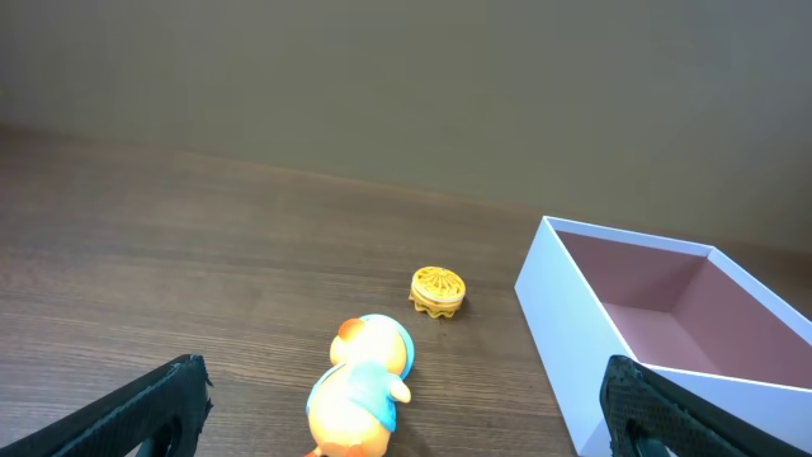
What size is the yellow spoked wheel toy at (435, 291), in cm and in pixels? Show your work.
Physical size ≈ 4.7 cm
Opposite edges: (411, 284), (461, 300)
Size in the image = √((461 - 411)² + (300 - 284)²) = 52 px
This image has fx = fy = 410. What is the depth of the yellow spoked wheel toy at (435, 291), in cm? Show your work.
Depth = focal length × physical size / size in the image = 410 × 4.7 / 52 = 37.1 cm
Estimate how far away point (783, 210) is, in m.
0.672
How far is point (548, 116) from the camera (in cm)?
58.5
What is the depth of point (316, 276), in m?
0.401
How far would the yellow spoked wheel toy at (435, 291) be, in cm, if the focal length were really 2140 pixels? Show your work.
Depth = focal length × physical size / size in the image = 2140 × 4.7 / 52 = 193.4 cm
